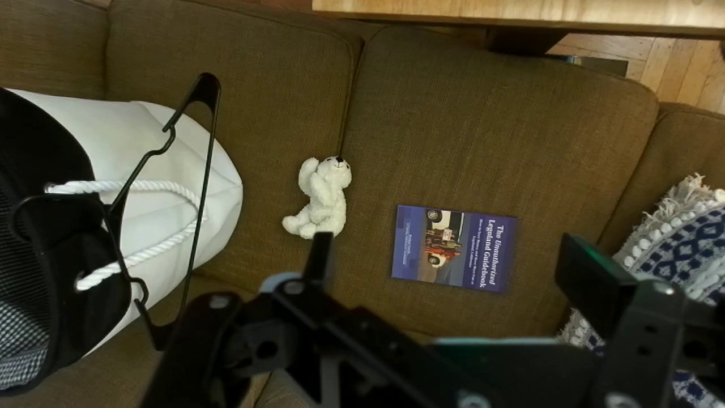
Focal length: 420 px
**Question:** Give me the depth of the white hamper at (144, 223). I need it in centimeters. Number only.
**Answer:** 61.5

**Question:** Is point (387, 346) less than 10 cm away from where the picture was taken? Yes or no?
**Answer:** yes

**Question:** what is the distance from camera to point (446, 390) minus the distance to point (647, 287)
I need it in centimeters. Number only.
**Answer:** -4.5

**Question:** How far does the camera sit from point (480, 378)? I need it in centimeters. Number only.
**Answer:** 8.4

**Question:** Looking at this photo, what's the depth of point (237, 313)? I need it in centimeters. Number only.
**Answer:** 10.4

